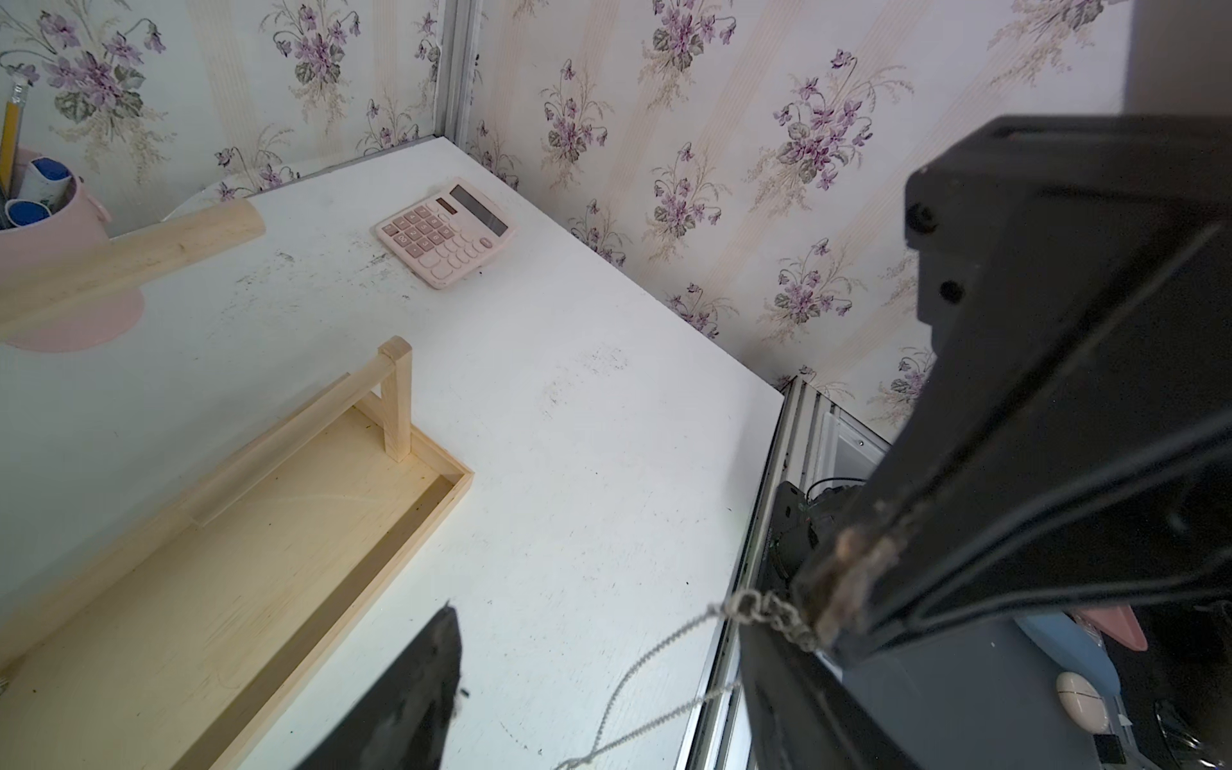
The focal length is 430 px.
- Can you estimate how wide the pink calculator actually is (cm)?
- ~14.9 cm
- depth of the pink calculator
I need it in cm.
- ~57.7 cm
